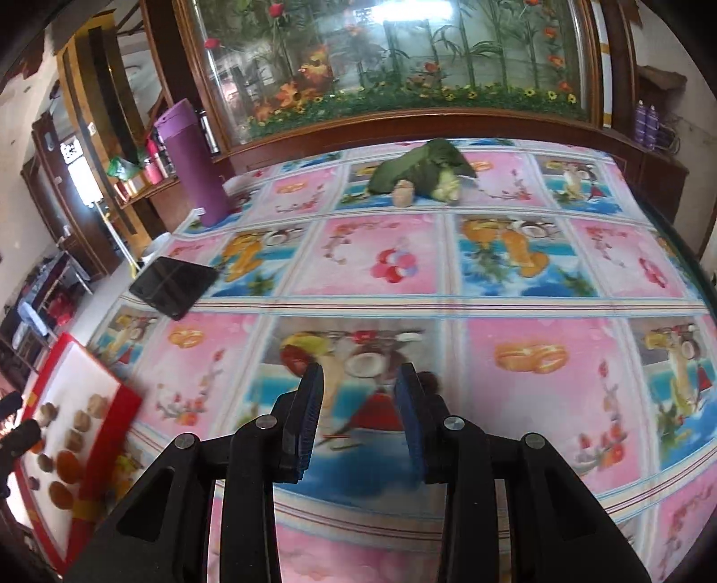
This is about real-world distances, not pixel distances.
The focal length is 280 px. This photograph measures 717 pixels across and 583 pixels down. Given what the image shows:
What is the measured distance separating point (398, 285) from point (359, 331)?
0.052 meters

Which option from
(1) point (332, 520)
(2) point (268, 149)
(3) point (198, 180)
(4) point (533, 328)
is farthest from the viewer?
(2) point (268, 149)

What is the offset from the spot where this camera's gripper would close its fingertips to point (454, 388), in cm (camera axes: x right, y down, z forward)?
(5.7, 1.6, 2.2)

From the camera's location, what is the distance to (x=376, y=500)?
4.56 inches

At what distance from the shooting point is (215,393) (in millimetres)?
181

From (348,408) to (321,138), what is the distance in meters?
1.187

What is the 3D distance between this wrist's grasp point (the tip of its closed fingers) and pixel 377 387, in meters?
0.040

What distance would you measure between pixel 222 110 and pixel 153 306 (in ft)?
4.354

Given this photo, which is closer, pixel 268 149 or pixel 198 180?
pixel 198 180

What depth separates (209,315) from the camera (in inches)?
9.69

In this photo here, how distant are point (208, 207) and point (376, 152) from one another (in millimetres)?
293

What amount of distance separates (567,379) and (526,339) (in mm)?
42

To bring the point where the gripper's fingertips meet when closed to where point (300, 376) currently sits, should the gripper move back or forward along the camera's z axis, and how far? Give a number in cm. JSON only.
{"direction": "forward", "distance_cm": 5.0}

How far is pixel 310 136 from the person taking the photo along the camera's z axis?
1.050 m

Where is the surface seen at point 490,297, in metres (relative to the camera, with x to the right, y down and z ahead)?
(0.101, -0.002, 0.191)

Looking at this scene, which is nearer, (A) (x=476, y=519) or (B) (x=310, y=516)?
(A) (x=476, y=519)

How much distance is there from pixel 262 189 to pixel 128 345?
345mm

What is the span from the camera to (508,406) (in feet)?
0.439

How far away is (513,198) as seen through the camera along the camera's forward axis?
0.939 ft

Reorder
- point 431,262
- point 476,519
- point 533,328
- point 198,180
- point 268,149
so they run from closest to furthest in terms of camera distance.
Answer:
point 476,519 → point 533,328 → point 431,262 → point 198,180 → point 268,149

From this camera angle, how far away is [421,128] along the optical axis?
0.934m

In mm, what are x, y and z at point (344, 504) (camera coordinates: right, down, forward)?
(-6, 108, 117)

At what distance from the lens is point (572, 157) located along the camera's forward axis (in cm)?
29.3

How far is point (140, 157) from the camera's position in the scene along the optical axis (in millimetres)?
1325

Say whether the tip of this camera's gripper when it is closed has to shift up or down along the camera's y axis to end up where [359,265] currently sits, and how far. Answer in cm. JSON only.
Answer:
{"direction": "up", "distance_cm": 6.7}

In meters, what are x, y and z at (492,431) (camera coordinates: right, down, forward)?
(0.076, 0.073, 0.127)

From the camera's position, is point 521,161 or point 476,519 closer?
point 476,519
